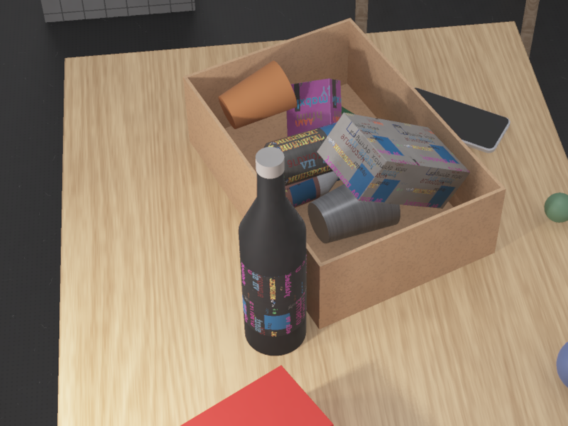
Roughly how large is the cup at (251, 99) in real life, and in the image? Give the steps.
Physical span ≈ 9.6 cm
Endpoints: (224, 113), (288, 81)
Span in pixels = √((288 − 224)² + (113 − 81)²) = 72 px
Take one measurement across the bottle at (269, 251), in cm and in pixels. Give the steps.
Physical span ≈ 7.4 cm
Endpoints: (239, 252), (306, 250)
Span in pixels = √((306 − 239)² + (252 − 250)²) = 67 px
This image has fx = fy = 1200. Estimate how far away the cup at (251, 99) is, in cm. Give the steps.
Depth = focal length × physical span ÷ span in pixels = 1200 × 9.6 ÷ 72 = 160.0 cm
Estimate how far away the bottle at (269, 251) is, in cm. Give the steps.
Depth = focal length × physical span ÷ span in pixels = 1200 × 7.4 ÷ 67 = 132.5 cm
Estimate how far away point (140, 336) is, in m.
1.48
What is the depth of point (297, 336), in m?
1.44
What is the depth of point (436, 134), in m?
1.58
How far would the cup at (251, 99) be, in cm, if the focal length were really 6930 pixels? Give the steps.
Depth = focal length × physical span ÷ span in pixels = 6930 × 9.6 ÷ 72 = 924.0 cm
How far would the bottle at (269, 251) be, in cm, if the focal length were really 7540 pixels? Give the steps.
Depth = focal length × physical span ÷ span in pixels = 7540 × 7.4 ÷ 67 = 832.8 cm
